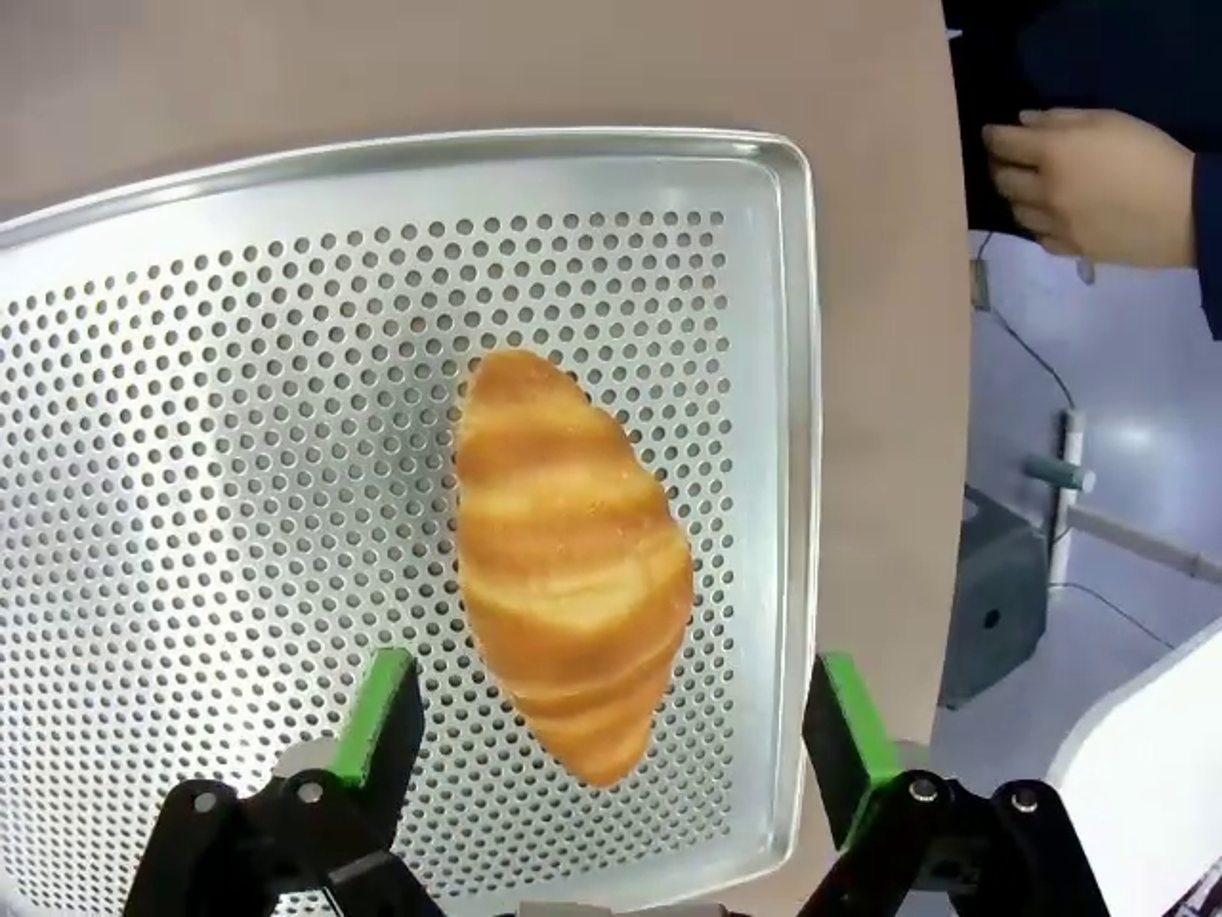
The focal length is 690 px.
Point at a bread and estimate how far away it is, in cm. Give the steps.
Pixel: (575, 554)
Edge pixels: (461, 568), (692, 568)
Span in the image = 692 - 461 = 231 px
Actual span ≈ 6.5 cm
Distance from the camera = focal length · actual span / span in the image = 690 · 6.5 / 231 = 19.4 cm
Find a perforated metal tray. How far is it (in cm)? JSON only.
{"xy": [239, 344], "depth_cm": 18.4}
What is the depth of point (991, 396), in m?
1.384
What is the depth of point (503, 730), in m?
0.234
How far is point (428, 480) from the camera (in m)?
0.208
